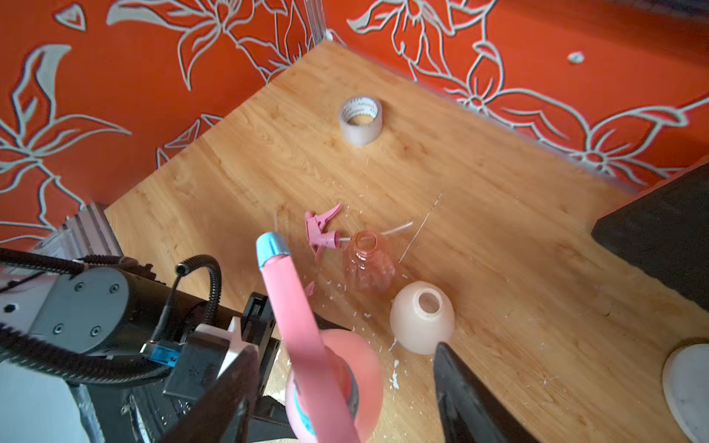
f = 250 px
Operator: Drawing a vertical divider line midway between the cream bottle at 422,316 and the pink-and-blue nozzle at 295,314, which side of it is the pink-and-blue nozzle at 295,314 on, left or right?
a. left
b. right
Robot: a
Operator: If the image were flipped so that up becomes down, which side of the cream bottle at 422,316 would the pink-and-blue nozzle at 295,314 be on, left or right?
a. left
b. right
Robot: a
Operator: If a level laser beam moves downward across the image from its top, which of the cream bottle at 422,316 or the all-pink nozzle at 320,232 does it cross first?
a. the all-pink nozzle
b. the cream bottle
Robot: a
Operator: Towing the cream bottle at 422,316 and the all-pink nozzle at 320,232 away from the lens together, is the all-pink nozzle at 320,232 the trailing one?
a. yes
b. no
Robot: b
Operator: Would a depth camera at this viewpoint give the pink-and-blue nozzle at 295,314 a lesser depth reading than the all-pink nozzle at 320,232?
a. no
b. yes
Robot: b
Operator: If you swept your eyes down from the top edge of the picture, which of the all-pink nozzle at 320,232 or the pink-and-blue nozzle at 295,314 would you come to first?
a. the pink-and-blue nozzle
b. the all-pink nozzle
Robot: b
